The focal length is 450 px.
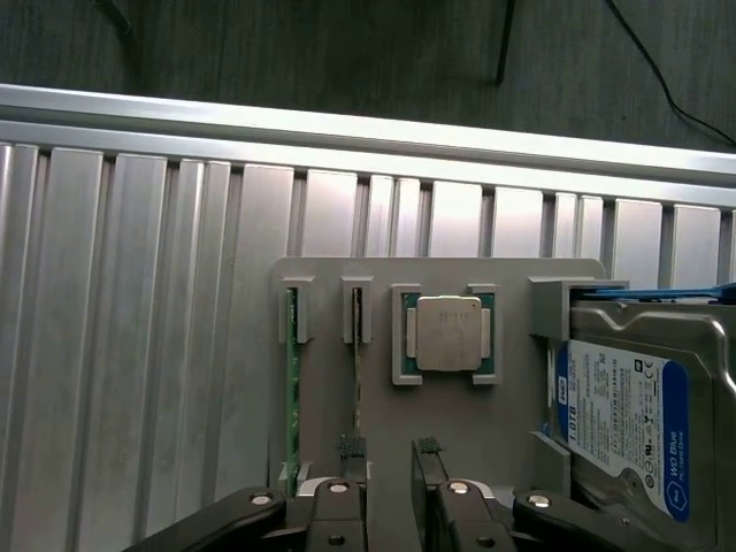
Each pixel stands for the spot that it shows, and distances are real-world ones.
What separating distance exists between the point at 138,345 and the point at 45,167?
0.128 m

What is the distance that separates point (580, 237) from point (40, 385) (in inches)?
13.76

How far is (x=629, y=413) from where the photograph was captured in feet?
0.633

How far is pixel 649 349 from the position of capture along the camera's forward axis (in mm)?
181

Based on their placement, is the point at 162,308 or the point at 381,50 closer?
the point at 162,308

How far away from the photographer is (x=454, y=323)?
10.37 inches

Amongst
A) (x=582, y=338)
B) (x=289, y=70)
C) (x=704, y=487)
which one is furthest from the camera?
(x=289, y=70)

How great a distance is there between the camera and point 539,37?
3.888 ft

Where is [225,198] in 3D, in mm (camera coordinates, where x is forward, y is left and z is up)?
(282, 88, 52)

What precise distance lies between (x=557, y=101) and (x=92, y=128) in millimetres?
1182

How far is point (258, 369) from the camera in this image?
277 mm

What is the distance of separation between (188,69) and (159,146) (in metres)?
1.003

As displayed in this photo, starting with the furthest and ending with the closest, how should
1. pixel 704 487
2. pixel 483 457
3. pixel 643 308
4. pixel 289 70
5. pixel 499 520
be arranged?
pixel 289 70 > pixel 483 457 > pixel 643 308 > pixel 704 487 > pixel 499 520

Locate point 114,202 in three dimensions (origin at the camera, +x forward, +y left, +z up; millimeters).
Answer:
(279, 157, 49)

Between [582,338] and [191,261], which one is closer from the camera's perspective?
[582,338]

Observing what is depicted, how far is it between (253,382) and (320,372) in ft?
0.138

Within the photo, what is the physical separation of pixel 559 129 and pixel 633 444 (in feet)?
3.795

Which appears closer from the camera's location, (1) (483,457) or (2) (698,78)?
(1) (483,457)

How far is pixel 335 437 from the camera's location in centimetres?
27.1

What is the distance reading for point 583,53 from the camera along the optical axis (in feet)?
3.907

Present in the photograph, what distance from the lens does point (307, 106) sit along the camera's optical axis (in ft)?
3.720

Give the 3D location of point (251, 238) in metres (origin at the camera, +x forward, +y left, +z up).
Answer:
(0.281, 0.072, 0.026)

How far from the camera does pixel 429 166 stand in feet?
0.946
